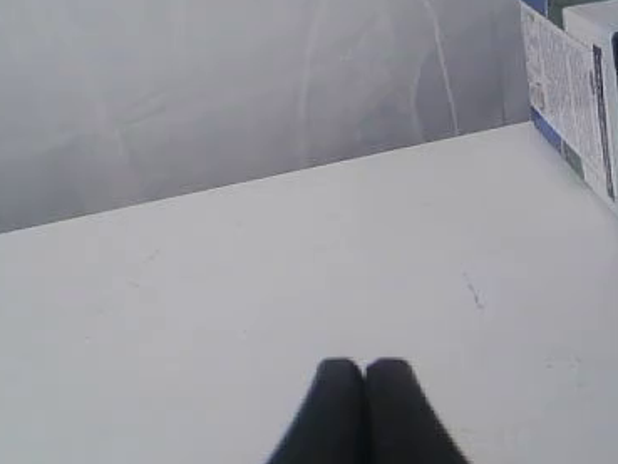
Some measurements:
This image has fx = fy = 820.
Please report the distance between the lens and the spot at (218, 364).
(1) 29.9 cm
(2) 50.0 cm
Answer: (2)
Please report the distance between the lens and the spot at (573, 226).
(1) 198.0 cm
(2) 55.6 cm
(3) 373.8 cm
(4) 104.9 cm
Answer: (2)
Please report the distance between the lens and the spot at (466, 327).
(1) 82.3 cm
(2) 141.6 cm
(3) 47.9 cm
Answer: (3)
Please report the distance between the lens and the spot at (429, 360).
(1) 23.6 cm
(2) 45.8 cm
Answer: (2)
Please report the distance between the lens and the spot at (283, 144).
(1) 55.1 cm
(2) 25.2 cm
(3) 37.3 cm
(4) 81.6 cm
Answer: (4)
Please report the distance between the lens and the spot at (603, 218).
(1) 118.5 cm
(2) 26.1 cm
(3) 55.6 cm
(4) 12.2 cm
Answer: (3)
